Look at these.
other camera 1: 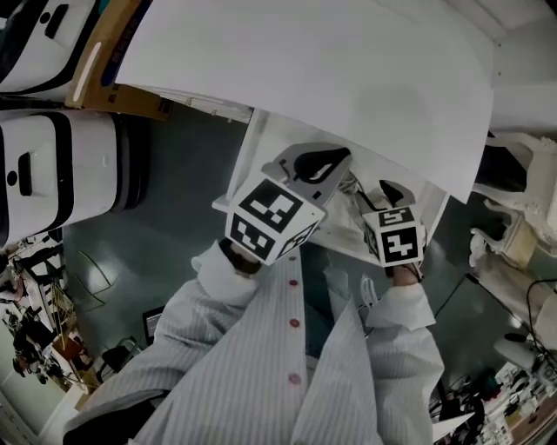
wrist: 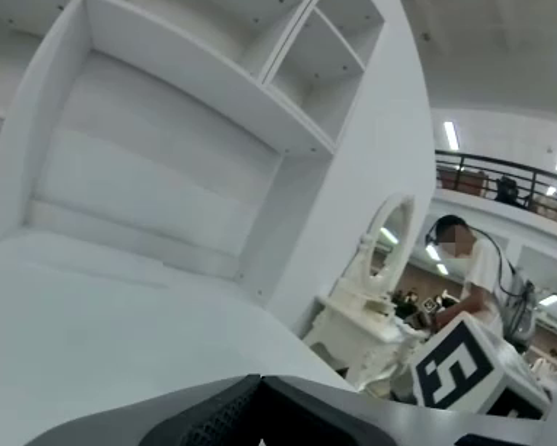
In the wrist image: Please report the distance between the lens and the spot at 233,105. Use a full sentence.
The distance from the camera to the spot at 233,105 is 602 mm.
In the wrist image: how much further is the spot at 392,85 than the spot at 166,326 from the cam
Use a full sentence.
Behind the spot at 166,326, at a greater camera distance, sits the spot at 392,85, by 872 mm.
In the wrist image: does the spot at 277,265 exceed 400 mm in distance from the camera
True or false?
true
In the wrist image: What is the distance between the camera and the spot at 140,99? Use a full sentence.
The camera sees the spot at 140,99 at a depth of 531 mm.
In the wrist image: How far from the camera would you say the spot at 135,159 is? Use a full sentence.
The z-distance from the camera to the spot at 135,159 is 558 mm.
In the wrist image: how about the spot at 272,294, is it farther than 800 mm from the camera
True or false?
false
